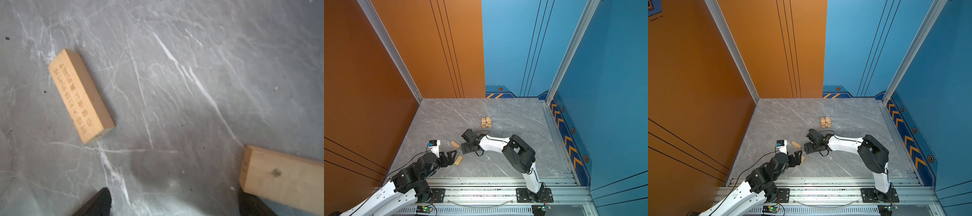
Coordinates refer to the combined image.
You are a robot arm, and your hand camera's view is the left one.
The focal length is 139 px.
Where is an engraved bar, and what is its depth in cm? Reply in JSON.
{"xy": [80, 95], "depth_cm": 11.5}
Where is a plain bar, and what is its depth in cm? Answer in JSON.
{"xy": [308, 186], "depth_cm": 7.8}
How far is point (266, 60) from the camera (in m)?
0.092
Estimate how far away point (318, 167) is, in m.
0.077
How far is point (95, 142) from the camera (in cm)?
13.0
